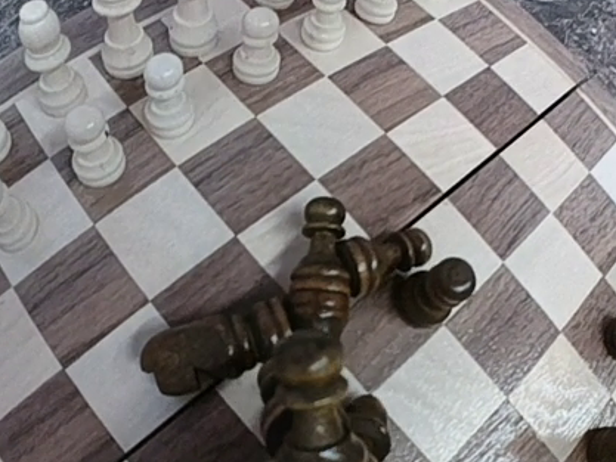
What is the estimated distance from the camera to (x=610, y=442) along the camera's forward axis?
0.414 ft

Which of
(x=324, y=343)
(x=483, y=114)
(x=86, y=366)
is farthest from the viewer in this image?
(x=483, y=114)

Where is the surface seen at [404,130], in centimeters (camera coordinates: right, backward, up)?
(3.2, -16.8, 3.4)

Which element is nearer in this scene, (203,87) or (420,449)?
(420,449)

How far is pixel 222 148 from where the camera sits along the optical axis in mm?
156

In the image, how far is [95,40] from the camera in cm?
16.8

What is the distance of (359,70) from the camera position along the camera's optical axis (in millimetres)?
176

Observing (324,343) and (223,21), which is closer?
(324,343)

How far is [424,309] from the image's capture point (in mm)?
134

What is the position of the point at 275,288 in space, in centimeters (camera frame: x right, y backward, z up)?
(-0.9, -14.0, -1.6)

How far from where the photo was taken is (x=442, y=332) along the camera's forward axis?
0.142 m

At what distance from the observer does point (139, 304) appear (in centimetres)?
13.3

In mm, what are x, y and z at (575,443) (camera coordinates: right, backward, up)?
(84, -134, -65)

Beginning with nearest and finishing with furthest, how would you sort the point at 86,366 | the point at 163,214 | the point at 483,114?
the point at 86,366, the point at 163,214, the point at 483,114

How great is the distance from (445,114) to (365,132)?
1.27 inches

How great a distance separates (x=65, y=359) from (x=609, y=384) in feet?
0.555

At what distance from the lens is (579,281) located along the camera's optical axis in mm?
156

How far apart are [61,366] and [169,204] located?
0.056 m

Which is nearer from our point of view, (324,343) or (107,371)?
(324,343)

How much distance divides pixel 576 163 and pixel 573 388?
0.087 meters

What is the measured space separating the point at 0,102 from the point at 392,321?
15.1 centimetres

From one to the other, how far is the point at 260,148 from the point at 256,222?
0.084ft

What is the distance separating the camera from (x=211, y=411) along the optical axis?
0.125 m
